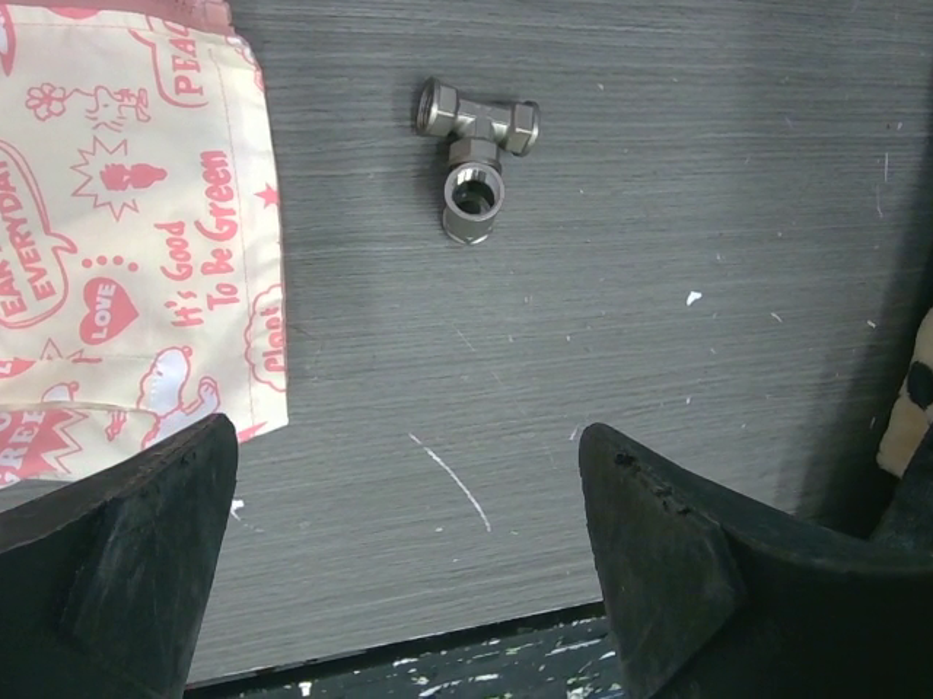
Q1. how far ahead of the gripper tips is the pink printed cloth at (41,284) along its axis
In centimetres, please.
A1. 10.9 cm ahead.

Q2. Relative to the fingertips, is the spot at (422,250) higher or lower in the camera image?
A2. The spot at (422,250) is higher in the camera image.

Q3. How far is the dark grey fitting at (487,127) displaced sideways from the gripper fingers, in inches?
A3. Approximately 1.4 in right.

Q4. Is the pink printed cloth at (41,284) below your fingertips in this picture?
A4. No.

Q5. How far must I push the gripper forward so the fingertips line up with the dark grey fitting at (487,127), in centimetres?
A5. Around 17.9 cm to go.

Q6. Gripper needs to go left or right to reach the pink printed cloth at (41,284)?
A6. Hmm, left.

